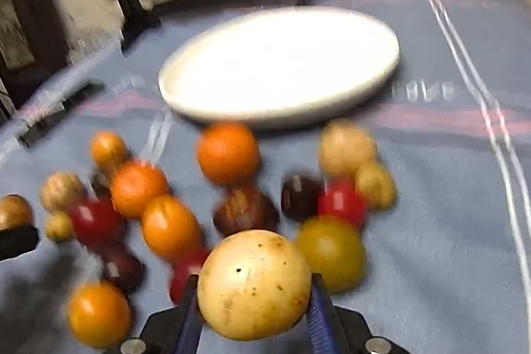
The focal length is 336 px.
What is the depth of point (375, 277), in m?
0.174
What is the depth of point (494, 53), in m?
0.288
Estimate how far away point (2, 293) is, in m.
0.224
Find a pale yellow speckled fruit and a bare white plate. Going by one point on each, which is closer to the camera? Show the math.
Pale yellow speckled fruit: pixel (255, 295), depth ≈ 9.4 cm
Bare white plate: pixel (277, 66), depth ≈ 35.4 cm
Comparison: 9.4 < 35.4
Closer: pale yellow speckled fruit
